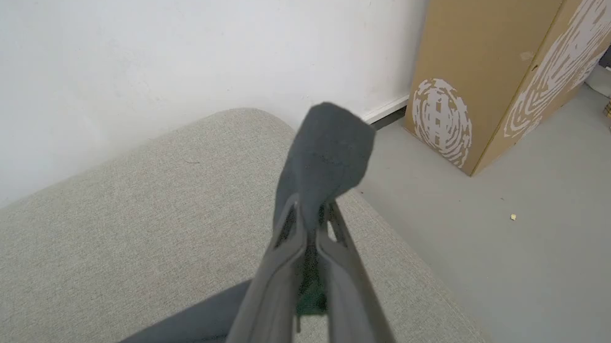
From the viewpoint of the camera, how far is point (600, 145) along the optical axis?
762 mm

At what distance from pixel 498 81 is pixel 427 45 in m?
0.180

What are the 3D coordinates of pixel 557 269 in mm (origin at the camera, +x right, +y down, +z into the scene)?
(508, 199, 595)

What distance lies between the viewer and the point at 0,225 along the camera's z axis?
1.191 ft

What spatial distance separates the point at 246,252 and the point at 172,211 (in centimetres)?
10.5

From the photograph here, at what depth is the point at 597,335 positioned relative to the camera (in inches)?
20.39

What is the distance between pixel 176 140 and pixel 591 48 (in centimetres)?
92.3

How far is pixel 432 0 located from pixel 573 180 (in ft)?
1.803

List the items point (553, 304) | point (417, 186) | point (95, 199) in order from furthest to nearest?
point (417, 186), point (553, 304), point (95, 199)

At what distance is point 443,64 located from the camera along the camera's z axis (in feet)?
2.165

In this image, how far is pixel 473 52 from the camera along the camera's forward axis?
0.588m

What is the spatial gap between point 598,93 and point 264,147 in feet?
3.516

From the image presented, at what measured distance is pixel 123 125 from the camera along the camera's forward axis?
514 millimetres

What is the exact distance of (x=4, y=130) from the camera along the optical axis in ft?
1.400

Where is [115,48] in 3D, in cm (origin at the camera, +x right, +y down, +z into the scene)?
(-27.4, -17.7, 43.4)

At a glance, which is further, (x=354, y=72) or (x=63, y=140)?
(x=354, y=72)

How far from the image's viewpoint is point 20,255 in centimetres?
32.3

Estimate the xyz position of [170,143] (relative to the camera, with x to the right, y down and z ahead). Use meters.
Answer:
(-0.192, -0.041, 0.436)

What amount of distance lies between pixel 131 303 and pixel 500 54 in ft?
2.206

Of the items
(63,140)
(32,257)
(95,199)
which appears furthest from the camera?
(63,140)

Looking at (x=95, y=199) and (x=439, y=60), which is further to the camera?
(x=439, y=60)

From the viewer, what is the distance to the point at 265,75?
59.0cm
